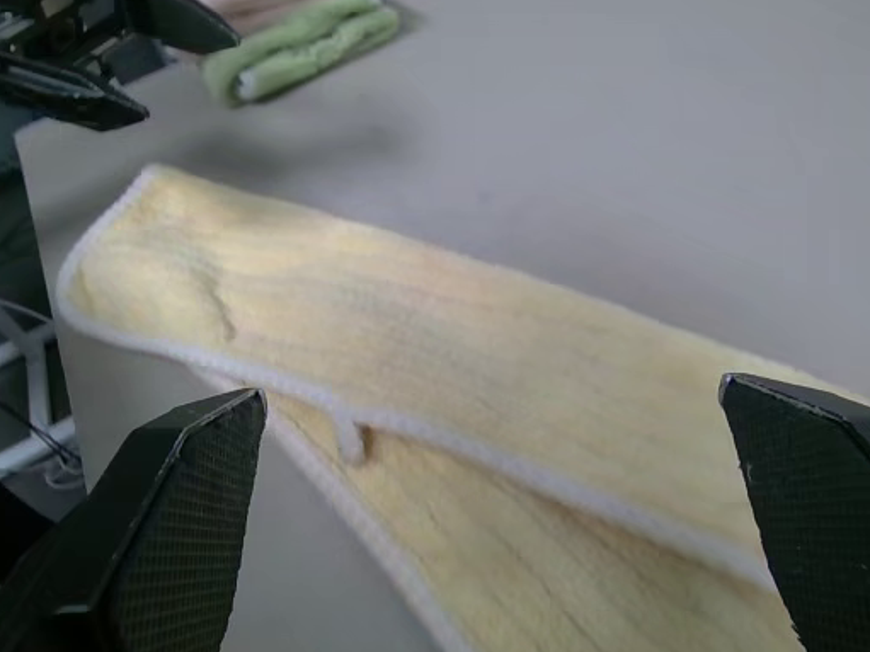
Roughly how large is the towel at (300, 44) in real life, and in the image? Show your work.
Actual size: about 16.0 cm
Edges: (208, 88), (384, 5)
Size in pixels = sqrt((384 - 208)^2 + (88 - 5)^2) = 195 px
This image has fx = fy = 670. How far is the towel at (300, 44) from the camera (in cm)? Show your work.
Depth = focal length * actual size / size in pixels = 670 * 16.0 / 195 = 55.0 cm
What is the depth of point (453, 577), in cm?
20.5
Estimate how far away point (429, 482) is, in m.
0.233
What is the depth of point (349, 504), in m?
0.235
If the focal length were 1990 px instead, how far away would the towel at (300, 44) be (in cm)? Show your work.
Depth = focal length * actual size / size in pixels = 1990 * 16.0 / 195 = 163.3 cm
